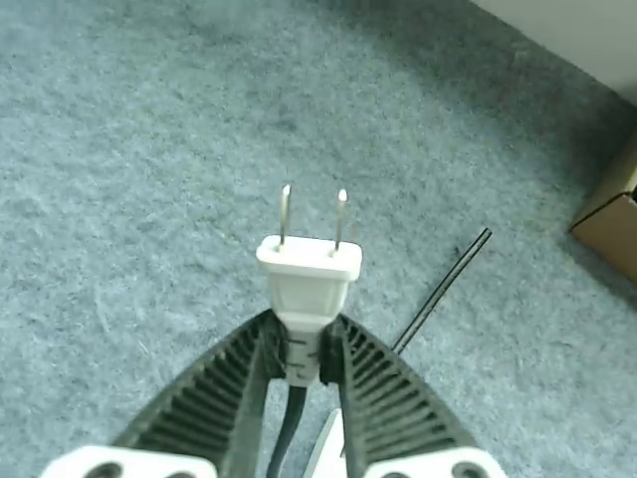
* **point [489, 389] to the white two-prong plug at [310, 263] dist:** 18.6 centimeters
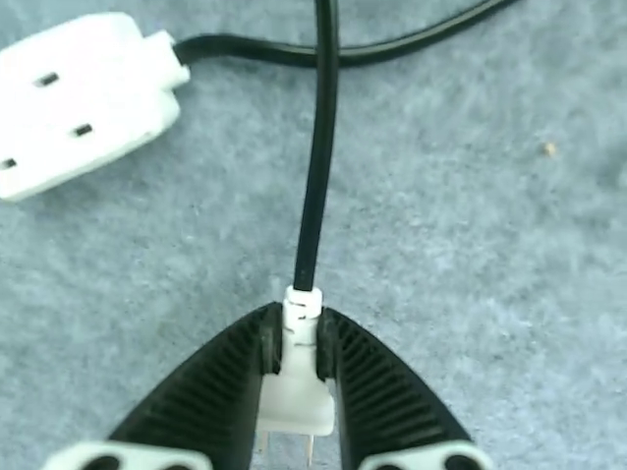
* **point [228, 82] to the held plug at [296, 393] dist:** 8.2 centimeters
